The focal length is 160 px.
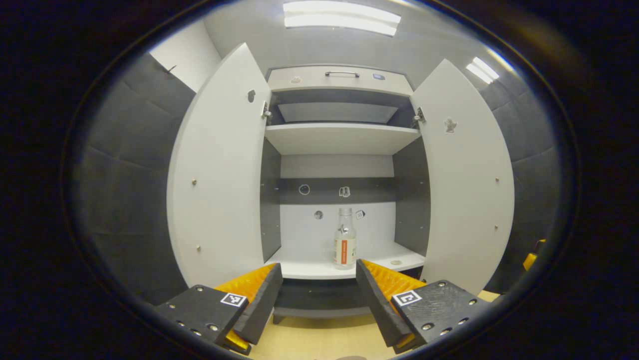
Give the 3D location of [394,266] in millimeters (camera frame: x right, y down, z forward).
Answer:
(231, 291, 391)

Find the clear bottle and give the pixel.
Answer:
(344, 240)

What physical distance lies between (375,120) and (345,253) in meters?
0.66

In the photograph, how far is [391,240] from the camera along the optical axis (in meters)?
0.66

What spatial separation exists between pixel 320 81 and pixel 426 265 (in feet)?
2.61

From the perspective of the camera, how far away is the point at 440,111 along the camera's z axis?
30.8 cm

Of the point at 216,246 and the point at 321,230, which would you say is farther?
the point at 321,230

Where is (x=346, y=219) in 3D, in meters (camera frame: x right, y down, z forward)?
(0.080, 0.123, 0.456)

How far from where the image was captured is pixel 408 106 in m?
0.48

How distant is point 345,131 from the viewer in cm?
47.7

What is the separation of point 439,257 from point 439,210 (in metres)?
0.16

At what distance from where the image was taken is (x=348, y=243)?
42.9 centimetres

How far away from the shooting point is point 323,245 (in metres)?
0.65

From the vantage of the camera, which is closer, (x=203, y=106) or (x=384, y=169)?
(x=203, y=106)

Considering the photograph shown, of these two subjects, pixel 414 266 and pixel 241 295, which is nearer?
pixel 241 295

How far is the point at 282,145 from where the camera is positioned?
0.59 meters

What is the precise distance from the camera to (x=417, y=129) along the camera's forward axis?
17.68 inches

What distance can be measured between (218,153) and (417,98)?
24.14 inches

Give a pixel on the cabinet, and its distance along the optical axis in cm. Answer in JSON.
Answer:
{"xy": [339, 80], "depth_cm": 47.0}
